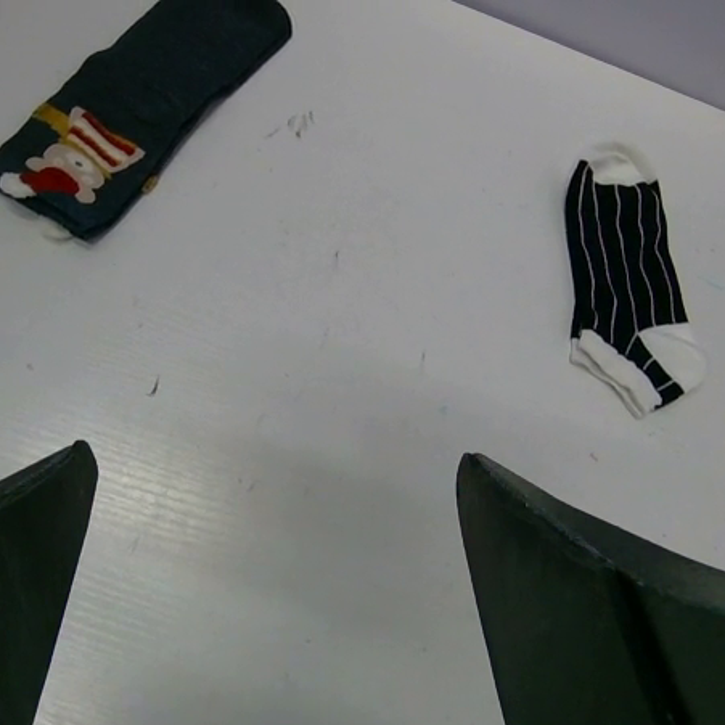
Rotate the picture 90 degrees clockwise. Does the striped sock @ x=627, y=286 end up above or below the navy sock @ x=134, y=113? below
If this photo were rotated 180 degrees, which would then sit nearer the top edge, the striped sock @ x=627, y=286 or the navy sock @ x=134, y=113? the striped sock
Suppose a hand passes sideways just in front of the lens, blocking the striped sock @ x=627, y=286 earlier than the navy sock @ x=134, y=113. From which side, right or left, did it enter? right
